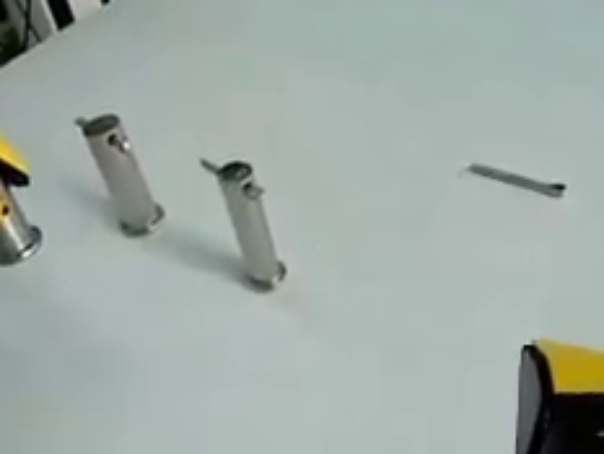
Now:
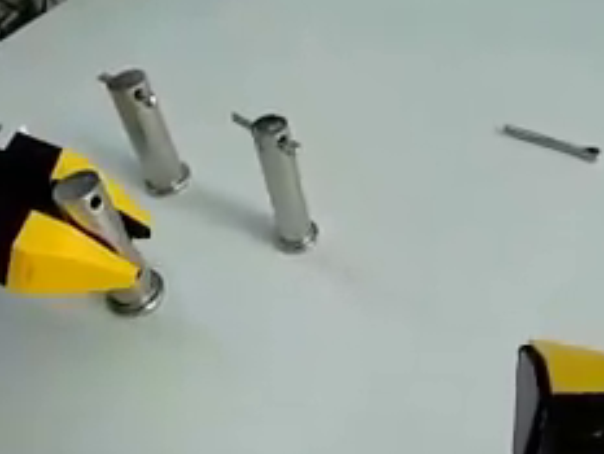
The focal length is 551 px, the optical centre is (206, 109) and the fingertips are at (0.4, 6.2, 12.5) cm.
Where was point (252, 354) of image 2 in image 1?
[224, 389]
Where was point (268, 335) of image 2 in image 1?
[239, 371]
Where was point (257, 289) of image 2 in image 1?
[231, 326]
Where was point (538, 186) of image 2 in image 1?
[504, 220]
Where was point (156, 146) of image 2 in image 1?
[131, 189]
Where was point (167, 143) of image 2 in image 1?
[141, 187]
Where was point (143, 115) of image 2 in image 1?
[118, 160]
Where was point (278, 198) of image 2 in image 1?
[246, 241]
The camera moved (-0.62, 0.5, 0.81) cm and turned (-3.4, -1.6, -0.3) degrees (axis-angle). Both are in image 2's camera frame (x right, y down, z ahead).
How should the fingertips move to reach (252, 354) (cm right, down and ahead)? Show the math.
In image 1: (224, 389)
Lens distortion: too large to triangulate
Estimated depth ~ 19.2 cm
Right of the camera ~ 1.7 cm
Down from the camera ~ 9.2 cm
Offset = (right, down, depth) - fingertips = (1.7, 9.2, 19.2) - (0.4, 6.2, 12.5) = (1.3, 3.0, 6.7) cm
Between the fingers? no
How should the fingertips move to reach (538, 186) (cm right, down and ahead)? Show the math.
In image 1: (504, 220)
Lens distortion: too large to triangulate
Estimated depth ~ 21.4 cm
Right of the camera ~ 14.9 cm
Down from the camera ~ 3.5 cm
Offset = (right, down, depth) - fingertips = (14.9, 3.5, 21.4) - (0.4, 6.2, 12.5) = (14.5, -2.7, 8.9) cm
Between the fingers? no
